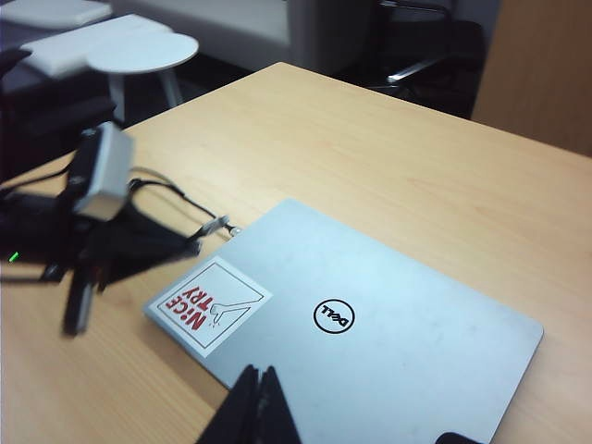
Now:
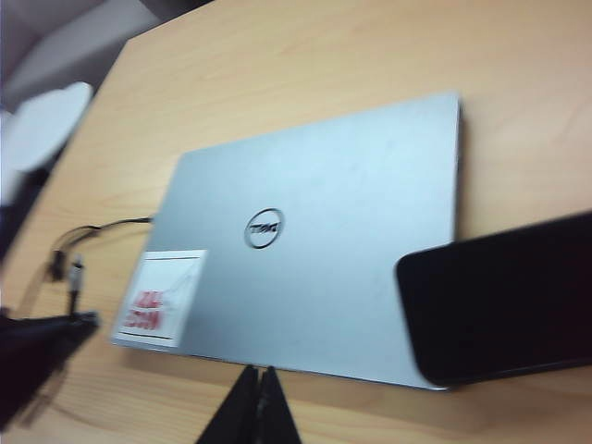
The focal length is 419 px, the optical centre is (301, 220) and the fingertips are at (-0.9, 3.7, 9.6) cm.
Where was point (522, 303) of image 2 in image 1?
out of view
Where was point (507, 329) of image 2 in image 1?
out of view
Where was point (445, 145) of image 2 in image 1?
[516, 363]
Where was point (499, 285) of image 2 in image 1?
out of view
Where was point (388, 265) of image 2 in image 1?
[427, 426]
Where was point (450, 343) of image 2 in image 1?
out of view
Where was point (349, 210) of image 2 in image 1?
[413, 356]
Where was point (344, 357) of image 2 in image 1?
out of view
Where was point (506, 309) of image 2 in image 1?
out of view
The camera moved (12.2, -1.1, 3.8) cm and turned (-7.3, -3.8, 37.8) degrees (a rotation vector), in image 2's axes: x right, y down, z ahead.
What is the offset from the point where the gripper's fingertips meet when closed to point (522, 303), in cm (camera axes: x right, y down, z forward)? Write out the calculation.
Match in image 1: out of view, so can't triangulate
Depth by eye ≈ 22.9 cm
Right of the camera = (x - centre x) * depth / focal length = (522 - 301) * 22.9 / 419 = 12.1 cm
Down from the camera = (y - centre y) * depth / focal length = (303 - 220) * 22.9 / 419 = 4.5 cm
From the fingertips = (right, down, depth) - fingertips = (12.1, 4.5, 22.9) - (-0.9, 3.7, 9.6) = (13.0, 0.8, 13.3) cm
Between the fingers? no
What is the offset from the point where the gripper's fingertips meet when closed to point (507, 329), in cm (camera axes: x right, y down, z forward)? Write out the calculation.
Match in image 1: out of view, so can't triangulate
Depth by eye ≈ 22.5 cm
Right of the camera = (x - centre x) * depth / focal length = (507 - 301) * 22.5 / 419 = 11.1 cm
Down from the camera = (y - centre y) * depth / focal length = (329 - 220) * 22.5 / 419 = 5.9 cm
From the fingertips = (right, down, depth) - fingertips = (11.1, 5.9, 22.5) - (-0.9, 3.7, 9.6) = (12.0, 2.2, 12.9) cm
Between the fingers? no
